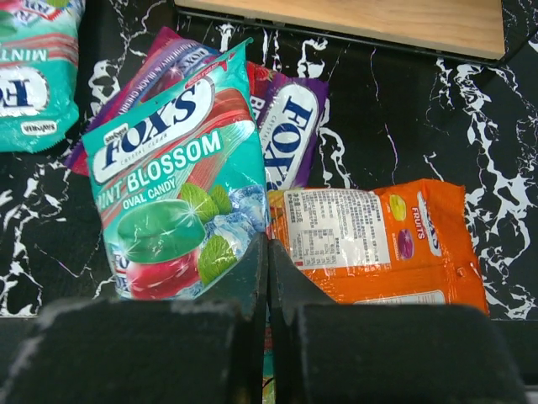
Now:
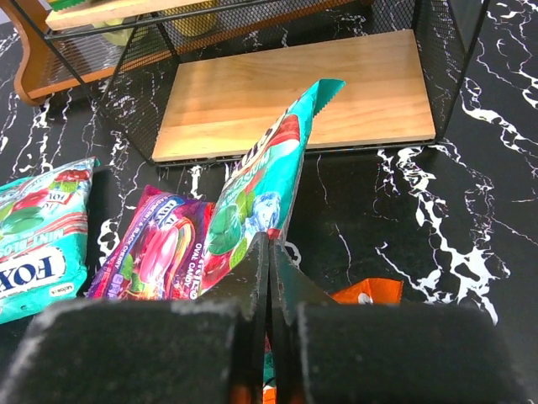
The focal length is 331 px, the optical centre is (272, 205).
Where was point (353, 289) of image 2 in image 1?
[409, 185]
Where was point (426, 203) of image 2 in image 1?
[479, 123]
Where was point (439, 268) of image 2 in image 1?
[483, 187]
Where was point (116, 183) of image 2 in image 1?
[117, 18]
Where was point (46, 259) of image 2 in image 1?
[20, 83]
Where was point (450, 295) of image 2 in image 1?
[490, 213]
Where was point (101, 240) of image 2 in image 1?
[94, 82]
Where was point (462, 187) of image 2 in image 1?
[515, 115]
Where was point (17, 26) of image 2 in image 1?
out of view
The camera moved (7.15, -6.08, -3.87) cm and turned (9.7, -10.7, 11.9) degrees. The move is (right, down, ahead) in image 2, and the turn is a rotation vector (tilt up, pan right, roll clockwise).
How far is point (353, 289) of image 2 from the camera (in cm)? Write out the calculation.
Match in image 1: (409, 185)
Lens distortion: small
With the camera's turn undone = (409, 185) rotated by (-9.7, 10.7, -11.9) degrees = (485, 204)
Disparity in x = 485 - 353 = 132 px
Pixels from centre = 485 - 272 = 213 px
Depth = (focal length · move right - pixels from centre · move ahead) / disparity = (331 · 7.15 - 213 · (-3.87)) / 132 = (2366.65 - (-824.31)) / 132 = 3190.96 / 132 = 24.2 cm
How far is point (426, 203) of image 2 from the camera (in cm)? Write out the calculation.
Match in image 1: (479, 123)
Lens distortion: small
With the camera's turn undone = (479, 123) rotated by (-9.7, 10.7, -11.9) degrees = (547, 122)
Disparity in x = 547 - 426 = 121 px
Pixels from centre = 547 - 272 = 275 px
Depth = (focal length · move right - pixels from centre · move ahead) / disparity = (331 · 7.15 - 275 · (-3.87)) / 121 = (2366.65 - (-1064.25)) / 121 = 3430.9 / 121 = 28.4 cm
